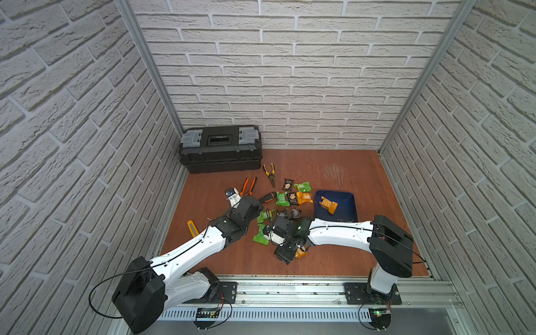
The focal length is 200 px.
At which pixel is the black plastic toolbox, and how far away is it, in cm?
(215, 148), 98.9 cm
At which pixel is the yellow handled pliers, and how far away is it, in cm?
(273, 170), 111.5 cm
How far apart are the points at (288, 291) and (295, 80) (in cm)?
89.3
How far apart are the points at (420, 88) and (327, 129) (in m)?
0.454
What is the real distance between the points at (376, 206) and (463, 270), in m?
0.371
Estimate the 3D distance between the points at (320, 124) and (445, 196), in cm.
64.7
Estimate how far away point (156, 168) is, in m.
0.940
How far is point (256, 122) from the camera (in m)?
1.123
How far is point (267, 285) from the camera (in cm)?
78.5
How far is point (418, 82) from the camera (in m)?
0.914
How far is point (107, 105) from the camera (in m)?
0.652
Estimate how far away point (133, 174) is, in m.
0.780
